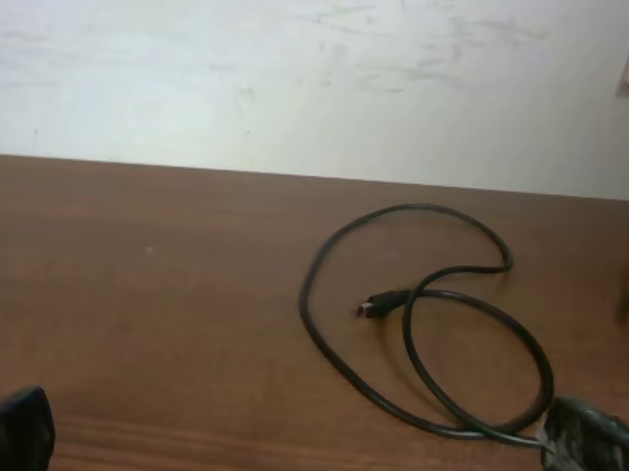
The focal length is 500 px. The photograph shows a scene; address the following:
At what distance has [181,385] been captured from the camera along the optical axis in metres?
0.322

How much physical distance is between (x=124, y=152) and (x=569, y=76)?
0.528 metres

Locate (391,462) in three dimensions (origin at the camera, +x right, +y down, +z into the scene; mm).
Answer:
(44, 129, 283)

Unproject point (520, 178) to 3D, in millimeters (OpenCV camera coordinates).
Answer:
(254, -71, 626)

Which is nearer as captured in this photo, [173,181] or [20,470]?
[20,470]

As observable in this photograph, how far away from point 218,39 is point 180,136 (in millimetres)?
125

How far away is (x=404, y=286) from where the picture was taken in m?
0.438

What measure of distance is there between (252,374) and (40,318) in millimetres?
167

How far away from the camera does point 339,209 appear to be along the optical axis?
21.95 inches

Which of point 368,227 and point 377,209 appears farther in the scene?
point 377,209

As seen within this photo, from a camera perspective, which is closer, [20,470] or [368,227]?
[20,470]

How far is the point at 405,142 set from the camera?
606mm

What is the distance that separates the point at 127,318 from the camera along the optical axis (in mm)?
374

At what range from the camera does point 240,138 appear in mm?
607

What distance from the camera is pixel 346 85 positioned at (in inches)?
22.61

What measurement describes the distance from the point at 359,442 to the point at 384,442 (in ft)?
0.048

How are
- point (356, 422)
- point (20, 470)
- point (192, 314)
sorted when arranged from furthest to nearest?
point (192, 314) > point (356, 422) > point (20, 470)

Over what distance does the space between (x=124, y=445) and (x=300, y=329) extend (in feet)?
0.482

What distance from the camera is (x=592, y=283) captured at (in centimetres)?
46.3

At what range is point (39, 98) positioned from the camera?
1.924 ft

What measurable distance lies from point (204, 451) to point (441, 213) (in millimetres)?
379

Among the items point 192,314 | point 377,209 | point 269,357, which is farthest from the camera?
point 377,209

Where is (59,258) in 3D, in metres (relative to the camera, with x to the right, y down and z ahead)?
(-0.225, 0.020, 0.435)
